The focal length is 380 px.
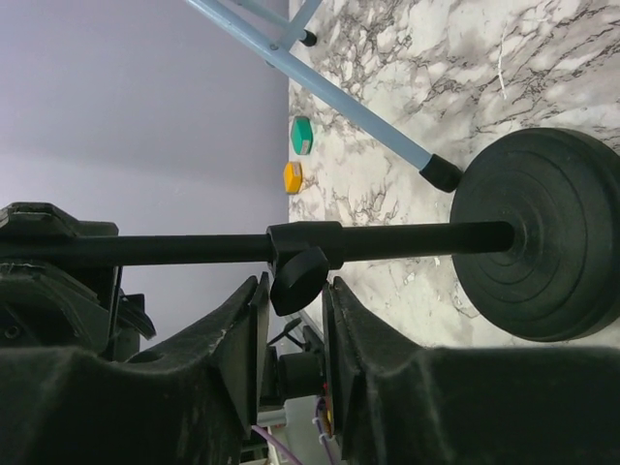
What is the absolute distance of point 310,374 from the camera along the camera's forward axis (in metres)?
0.532

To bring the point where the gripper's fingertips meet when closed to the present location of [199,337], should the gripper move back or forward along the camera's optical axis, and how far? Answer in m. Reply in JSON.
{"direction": "back", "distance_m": 0.063}

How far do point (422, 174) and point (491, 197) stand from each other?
0.187 feet

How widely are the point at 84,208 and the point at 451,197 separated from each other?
66.1 cm

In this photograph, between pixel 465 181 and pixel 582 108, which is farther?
pixel 465 181

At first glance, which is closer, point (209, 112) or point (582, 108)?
point (582, 108)

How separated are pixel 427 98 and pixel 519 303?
0.572ft

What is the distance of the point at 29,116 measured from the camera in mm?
636

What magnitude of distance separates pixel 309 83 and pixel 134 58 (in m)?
0.557

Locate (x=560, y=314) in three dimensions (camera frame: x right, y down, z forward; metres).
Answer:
(0.117, 0.037, 0.177)

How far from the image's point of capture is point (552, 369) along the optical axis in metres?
0.033

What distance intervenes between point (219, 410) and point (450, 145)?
9.87 inches

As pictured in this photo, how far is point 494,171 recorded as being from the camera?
0.213 metres

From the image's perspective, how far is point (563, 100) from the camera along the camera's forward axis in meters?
0.187

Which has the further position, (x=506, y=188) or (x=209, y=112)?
(x=209, y=112)

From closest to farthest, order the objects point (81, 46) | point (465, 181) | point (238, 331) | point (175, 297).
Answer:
point (238, 331) < point (465, 181) < point (81, 46) < point (175, 297)

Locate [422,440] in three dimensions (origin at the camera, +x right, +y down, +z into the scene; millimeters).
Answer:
(9, 16, 30)

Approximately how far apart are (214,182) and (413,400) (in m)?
0.749

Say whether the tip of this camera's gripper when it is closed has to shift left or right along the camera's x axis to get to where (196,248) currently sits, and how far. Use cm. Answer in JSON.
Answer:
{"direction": "left", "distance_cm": 4.1}

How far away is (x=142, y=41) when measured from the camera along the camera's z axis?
665mm

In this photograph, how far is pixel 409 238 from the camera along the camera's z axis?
173 millimetres

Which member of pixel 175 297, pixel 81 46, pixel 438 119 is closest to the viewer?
pixel 438 119

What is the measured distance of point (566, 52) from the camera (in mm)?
184

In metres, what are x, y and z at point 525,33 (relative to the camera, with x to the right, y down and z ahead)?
(0.117, -0.111, 0.206)

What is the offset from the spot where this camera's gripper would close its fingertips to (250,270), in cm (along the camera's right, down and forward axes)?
(-12.6, 5.5, 65.2)

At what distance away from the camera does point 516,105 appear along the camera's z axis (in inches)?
8.44

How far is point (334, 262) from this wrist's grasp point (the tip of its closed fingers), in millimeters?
19
